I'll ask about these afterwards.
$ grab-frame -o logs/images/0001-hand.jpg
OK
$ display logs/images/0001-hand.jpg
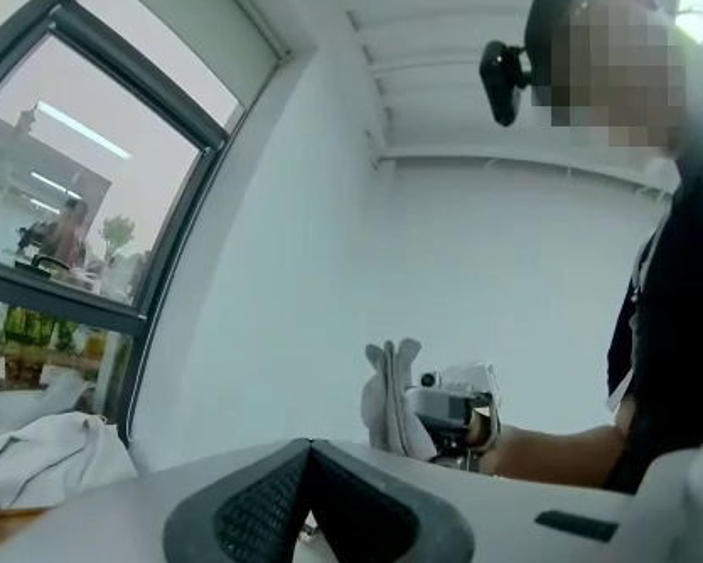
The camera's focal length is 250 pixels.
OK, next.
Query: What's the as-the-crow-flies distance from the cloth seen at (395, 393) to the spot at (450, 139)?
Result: 220.3 cm
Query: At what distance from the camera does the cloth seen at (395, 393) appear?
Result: 17.6 cm
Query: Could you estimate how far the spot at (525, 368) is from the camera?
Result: 124.9 cm
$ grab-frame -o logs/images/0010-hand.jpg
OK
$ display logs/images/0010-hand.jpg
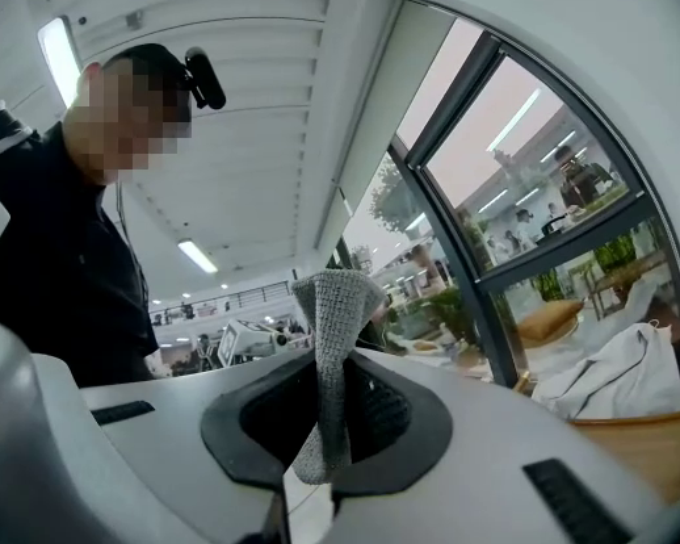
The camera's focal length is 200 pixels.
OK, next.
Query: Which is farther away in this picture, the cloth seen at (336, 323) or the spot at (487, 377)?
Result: the spot at (487, 377)
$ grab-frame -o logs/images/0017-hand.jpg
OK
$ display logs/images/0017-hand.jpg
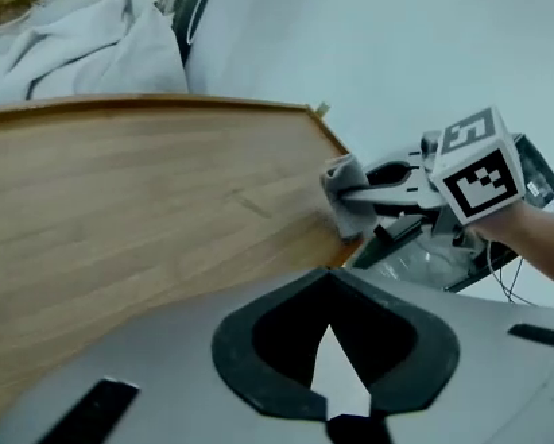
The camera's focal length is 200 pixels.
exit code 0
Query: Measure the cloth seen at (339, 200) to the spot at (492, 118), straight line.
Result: 19.5 cm
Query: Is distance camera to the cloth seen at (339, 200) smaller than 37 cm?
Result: yes
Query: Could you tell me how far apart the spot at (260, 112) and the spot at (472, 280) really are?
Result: 103.4 cm
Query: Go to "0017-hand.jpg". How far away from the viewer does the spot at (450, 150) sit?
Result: 12.6 cm
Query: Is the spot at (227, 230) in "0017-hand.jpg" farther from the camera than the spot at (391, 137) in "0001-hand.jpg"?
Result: no
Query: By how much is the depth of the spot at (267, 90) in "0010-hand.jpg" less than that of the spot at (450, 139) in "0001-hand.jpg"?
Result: 72.2 cm
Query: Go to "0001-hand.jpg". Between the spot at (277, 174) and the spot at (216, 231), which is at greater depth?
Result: the spot at (277, 174)
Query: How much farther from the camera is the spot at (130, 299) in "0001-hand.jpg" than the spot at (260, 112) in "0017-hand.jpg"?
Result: 38.6 cm
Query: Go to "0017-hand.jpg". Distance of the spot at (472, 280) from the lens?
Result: 64.9 cm
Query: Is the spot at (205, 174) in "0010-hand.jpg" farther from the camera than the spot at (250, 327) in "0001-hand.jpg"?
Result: yes
